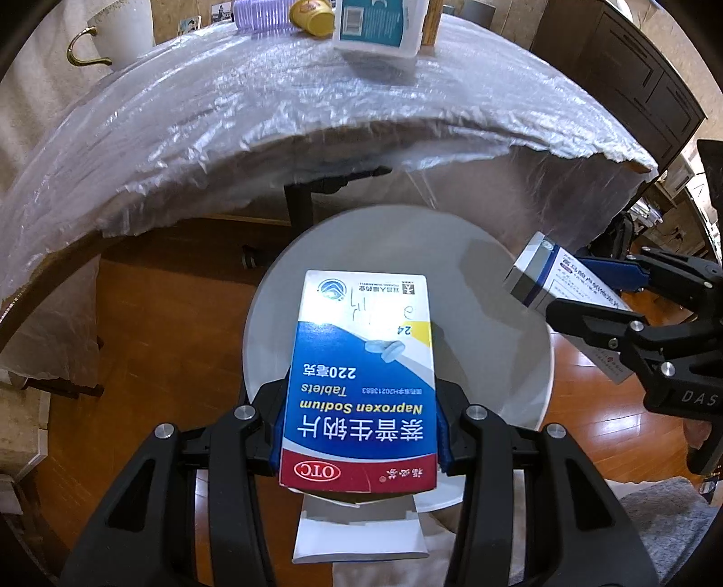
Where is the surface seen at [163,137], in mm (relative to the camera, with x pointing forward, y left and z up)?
(73, 74, 60)

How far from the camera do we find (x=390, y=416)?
0.069 m

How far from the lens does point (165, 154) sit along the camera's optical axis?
2.71 inches

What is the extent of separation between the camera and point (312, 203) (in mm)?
652

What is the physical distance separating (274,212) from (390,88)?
2.384 ft

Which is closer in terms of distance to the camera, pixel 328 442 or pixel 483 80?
pixel 328 442

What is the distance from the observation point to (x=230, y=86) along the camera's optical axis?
3.55 inches

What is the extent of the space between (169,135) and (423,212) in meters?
0.217

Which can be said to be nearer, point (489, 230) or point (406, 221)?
point (406, 221)

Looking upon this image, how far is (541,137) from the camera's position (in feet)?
0.322

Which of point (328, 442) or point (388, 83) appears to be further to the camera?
point (388, 83)

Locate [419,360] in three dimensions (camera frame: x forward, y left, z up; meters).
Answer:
(0.078, -0.018, -0.019)

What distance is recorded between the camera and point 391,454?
64mm

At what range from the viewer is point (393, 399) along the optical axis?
0.235ft

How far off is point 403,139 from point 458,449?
0.097 meters

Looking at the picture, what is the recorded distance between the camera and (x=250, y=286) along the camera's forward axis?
96.6 centimetres

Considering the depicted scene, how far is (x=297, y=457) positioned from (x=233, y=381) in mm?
915
